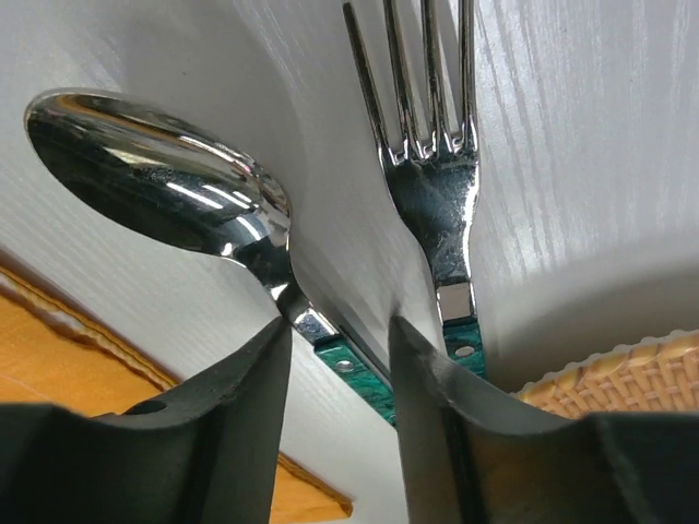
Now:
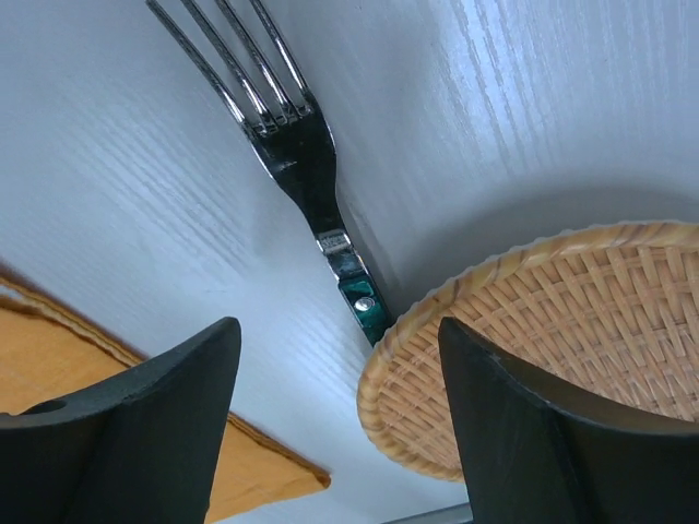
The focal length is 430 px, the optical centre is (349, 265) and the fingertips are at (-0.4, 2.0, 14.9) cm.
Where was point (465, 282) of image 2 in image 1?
[591, 370]
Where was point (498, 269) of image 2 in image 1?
[629, 360]
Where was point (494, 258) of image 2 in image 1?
[624, 348]
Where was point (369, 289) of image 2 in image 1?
[477, 339]
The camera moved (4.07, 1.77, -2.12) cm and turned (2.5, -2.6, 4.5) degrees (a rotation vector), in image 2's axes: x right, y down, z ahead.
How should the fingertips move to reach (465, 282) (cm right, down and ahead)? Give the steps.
Match in image 1: (591, 370)
Lens distortion: small
With the camera's turn undone = (591, 370) rotated by (-2.5, 2.6, -4.5) degrees = (629, 372)
Parallax in x = 629 - 465 = 164 px
Pixels from centre = 629 - 349 = 280 px
Depth = (focal length × move right - pixels from centre × move ahead) / parallax = (430 × 4.07 - 280 × (-2.12)) / 164 = (1750.1 - (-593.6)) / 164 = 2343.7 / 164 = 14.3 cm
Right of the camera = (x - centre x) × depth / focal length = (465 - 349) × 14.3 / 430 = 3.9 cm
Down from the camera = (y - centre y) × depth / focal length = (282 - 265) × 14.3 / 430 = 0.6 cm
From the fingertips = (right, down, depth) - fingertips = (3.9, 0.6, 14.3) - (-0.4, 2.0, 14.9) = (4.3, -1.4, -0.6) cm
If I closed now, would that point be between the fingertips? maybe
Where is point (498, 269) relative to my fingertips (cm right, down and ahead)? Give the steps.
Match in image 1: (629, 360)
Lens distortion: small
With the camera's turn undone = (629, 360) rotated by (-2.5, 2.6, -4.5) degrees = (668, 359)
Parallax in x = 668 - 498 = 170 px
Pixels from centre = 668 - 349 = 319 px
Depth = (focal length × move right - pixels from centre × move ahead) / parallax = (430 × 4.07 - 319 × (-2.12)) / 170 = (1750.1 - (-676.28)) / 170 = 2426.38 / 170 = 14.3 cm
Right of the camera = (x - centre x) × depth / focal length = (498 - 349) × 14.3 / 430 = 5.0 cm
Down from the camera = (y - centre y) × depth / focal length = (269 - 265) × 14.3 / 430 = 0.1 cm
From the fingertips = (right, down, depth) - fingertips = (5.0, 0.1, 14.3) - (-0.4, 2.0, 14.9) = (5.4, -1.9, -0.6) cm
If I closed now, would that point be between the fingertips? no
